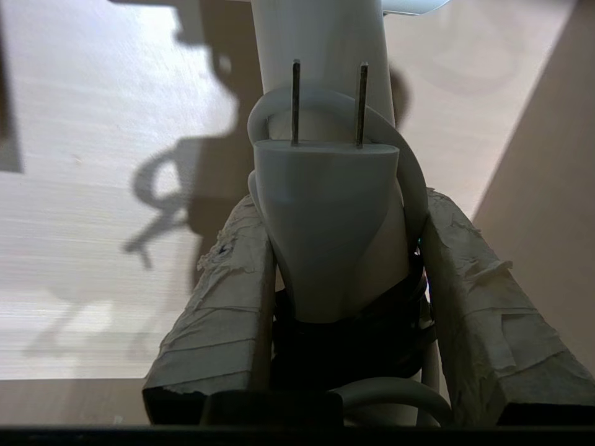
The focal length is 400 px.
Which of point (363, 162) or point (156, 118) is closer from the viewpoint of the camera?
point (363, 162)

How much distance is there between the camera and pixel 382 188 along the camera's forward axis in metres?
0.08

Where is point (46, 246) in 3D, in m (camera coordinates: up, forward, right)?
(-0.013, 0.223, -0.136)

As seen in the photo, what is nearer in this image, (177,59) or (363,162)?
(363,162)

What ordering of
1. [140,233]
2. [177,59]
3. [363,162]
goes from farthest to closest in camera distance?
[140,233] > [177,59] > [363,162]

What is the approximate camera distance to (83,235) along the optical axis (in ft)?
0.73

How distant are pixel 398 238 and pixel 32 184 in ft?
0.62

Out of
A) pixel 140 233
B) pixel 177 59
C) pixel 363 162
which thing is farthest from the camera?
pixel 140 233

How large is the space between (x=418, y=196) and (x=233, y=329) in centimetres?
5.3

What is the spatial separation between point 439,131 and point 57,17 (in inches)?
7.30

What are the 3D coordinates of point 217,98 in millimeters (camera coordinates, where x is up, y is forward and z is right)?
(60, 193, -38)

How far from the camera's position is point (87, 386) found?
0.940ft

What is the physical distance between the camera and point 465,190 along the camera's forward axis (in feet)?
0.81

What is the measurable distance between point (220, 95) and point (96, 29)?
55 mm

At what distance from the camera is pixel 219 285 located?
0.07 meters

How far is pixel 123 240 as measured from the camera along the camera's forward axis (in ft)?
0.76

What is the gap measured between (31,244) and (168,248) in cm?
7.0

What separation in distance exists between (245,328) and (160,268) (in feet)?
0.65

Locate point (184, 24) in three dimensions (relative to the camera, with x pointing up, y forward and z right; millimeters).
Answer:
(84, 172, -48)

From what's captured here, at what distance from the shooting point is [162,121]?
0.20 metres

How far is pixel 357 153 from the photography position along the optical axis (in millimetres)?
73

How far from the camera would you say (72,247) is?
0.23m

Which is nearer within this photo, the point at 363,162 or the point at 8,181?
the point at 363,162
